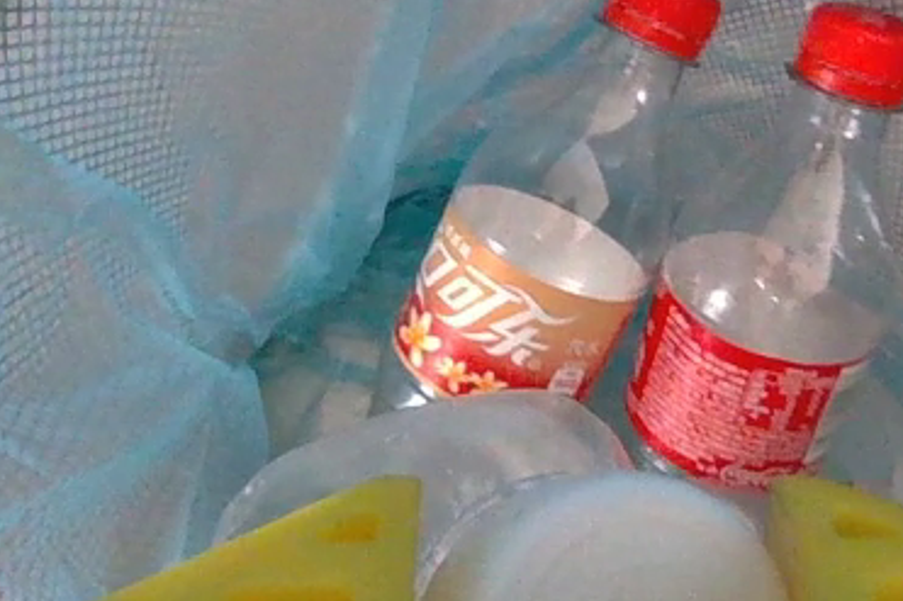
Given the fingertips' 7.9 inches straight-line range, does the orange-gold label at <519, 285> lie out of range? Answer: No
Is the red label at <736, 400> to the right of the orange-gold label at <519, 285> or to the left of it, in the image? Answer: Right
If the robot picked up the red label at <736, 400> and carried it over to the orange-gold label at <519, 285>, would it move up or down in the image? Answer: Up
